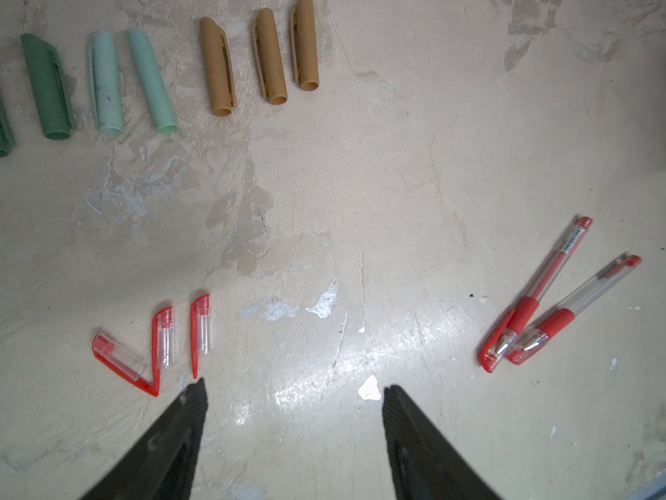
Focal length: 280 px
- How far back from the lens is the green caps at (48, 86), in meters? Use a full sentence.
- The green caps at (48, 86) has a depth from the camera of 0.142 m.
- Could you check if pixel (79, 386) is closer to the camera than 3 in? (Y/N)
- N
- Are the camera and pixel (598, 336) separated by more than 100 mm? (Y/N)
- Y
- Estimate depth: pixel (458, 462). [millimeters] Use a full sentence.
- The depth of pixel (458, 462) is 69 mm.
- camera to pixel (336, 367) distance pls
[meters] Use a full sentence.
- In camera coordinates, pixel (336, 367) has a depth of 0.211 m.
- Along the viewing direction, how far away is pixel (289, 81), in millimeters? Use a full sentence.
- The depth of pixel (289, 81) is 197 mm.
